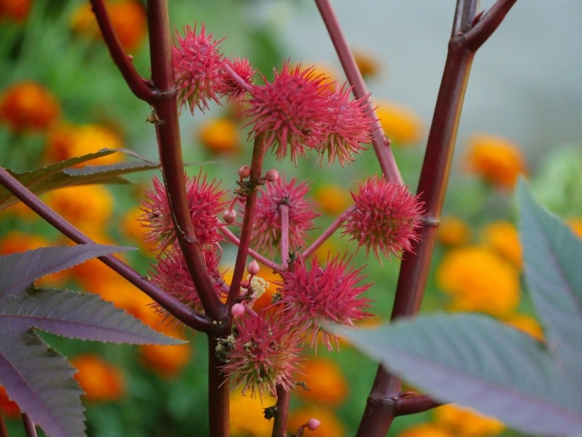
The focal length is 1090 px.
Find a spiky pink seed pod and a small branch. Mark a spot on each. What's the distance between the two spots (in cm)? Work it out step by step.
Spiky pink seed pod: at (197, 68), depth ≈ 34.7 cm
Small branch: at (248, 218), depth ≈ 35.5 cm
Gap across the image ≈ 5.1 cm
Depth gap = 35.5 - 34.7 = 0.8 cm
Straight-line distance = √(gap across the image² + depth gap²) = √(5.1² + 0.8²) = 5.2 cm
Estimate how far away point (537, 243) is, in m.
0.302
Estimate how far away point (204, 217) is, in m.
0.372
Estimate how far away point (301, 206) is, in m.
0.413
